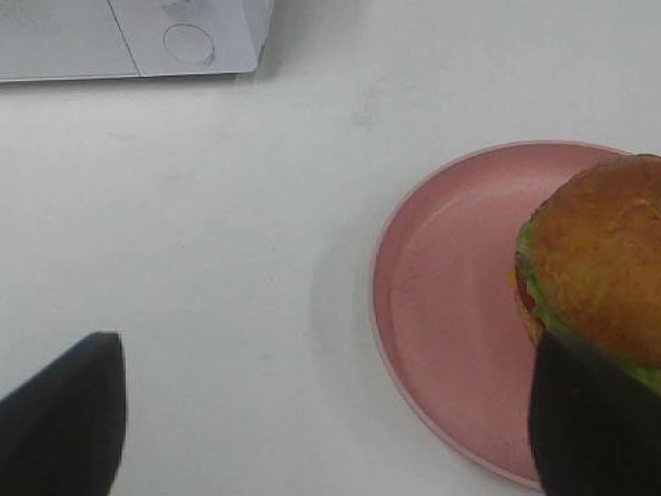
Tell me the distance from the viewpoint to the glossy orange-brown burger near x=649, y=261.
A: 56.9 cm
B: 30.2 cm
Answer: B
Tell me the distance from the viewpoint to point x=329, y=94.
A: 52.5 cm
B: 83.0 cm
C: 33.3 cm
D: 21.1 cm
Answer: A
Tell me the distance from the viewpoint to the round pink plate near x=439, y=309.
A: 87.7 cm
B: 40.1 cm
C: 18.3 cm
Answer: B
